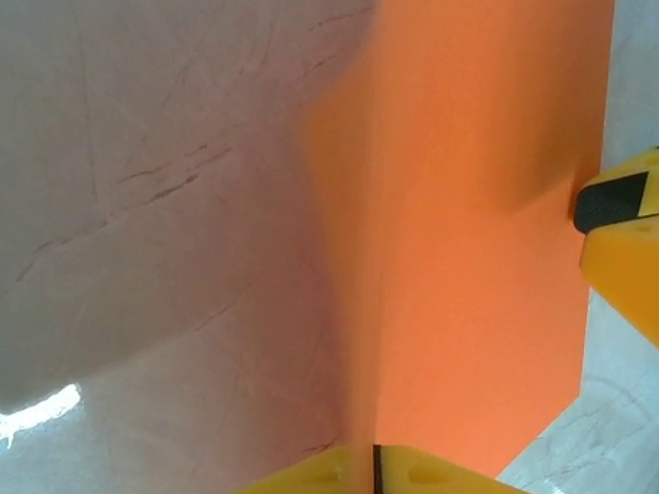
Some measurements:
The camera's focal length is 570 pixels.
Estimate how far from the lens the spot at pixel column 201, row 239 is. Answer: 0.105 m
How far into the scene is the spot at pixel column 453, row 12, counting from the camera? Answer: 0.125 m
Can you tell how far the spot at pixel column 455, row 45 is from the camera? Answer: 0.129 m
Is it the spot at pixel column 80, row 155 or the spot at pixel column 490, row 309 that's closer to the camera? Answer: The spot at pixel column 80, row 155
The spot at pixel column 331, row 376 or the spot at pixel column 140, row 46: which one is farther away from the camera? Answer: The spot at pixel column 331, row 376
Estimate the real-world distance between the spot at pixel column 455, row 45 and the spot at pixel column 140, row 46. Answer: 0.072 m
